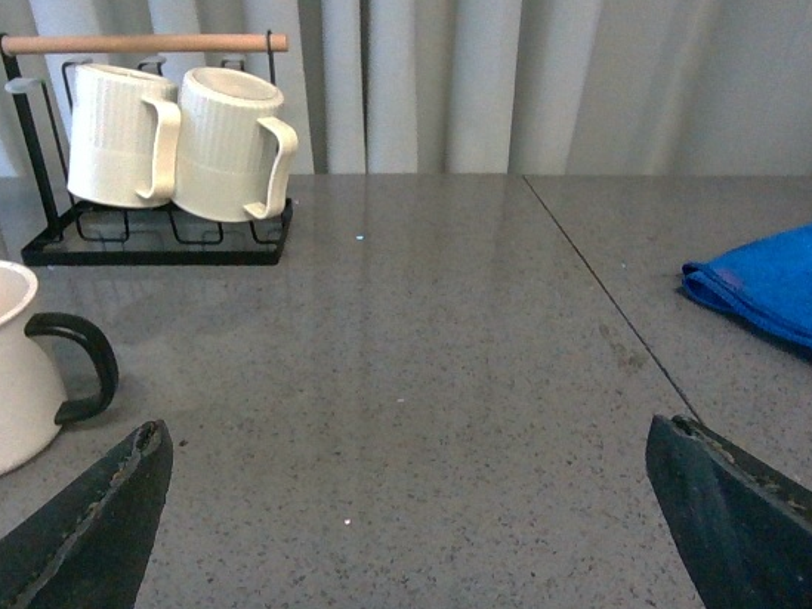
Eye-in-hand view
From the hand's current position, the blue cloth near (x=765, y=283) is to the right.
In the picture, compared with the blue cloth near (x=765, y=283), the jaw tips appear lower.
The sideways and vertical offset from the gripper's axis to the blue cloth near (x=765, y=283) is 11.7 inches to the right and 5.2 inches down.
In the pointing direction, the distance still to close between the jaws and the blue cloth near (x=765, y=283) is 11.8 inches.
